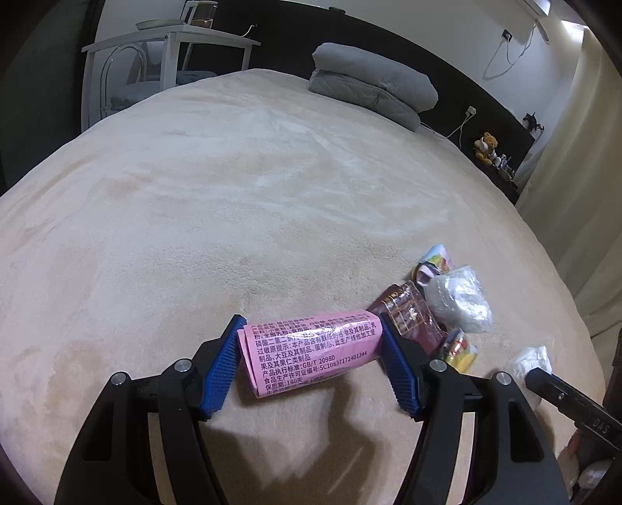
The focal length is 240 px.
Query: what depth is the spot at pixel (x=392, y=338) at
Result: The camera sees the spot at pixel (x=392, y=338) at a depth of 94mm.
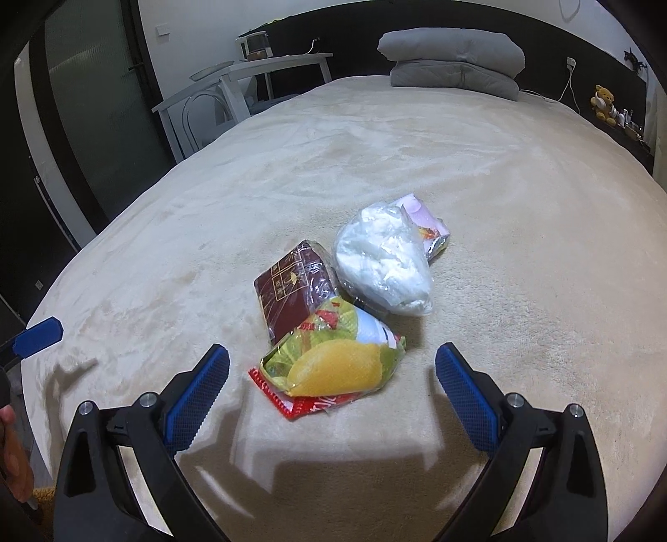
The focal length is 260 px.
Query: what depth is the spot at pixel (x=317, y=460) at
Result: The camera sees the spot at pixel (x=317, y=460) at a depth of 97mm.
